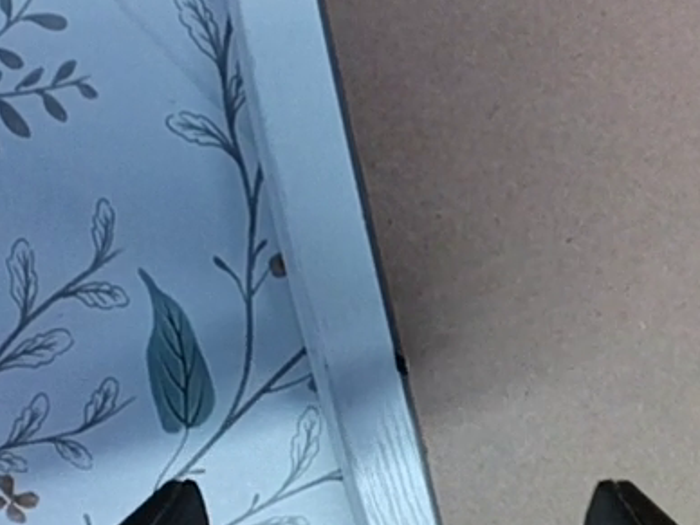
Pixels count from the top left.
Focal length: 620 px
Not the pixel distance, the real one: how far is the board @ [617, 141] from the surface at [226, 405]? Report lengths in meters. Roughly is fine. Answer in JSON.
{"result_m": 0.11}

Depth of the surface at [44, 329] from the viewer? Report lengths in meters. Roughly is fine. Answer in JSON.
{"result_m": 0.12}

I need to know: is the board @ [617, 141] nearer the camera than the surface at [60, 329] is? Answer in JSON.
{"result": false}

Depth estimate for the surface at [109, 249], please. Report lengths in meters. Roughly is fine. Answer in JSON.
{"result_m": 0.12}

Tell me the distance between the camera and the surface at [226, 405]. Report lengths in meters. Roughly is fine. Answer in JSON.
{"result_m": 0.13}

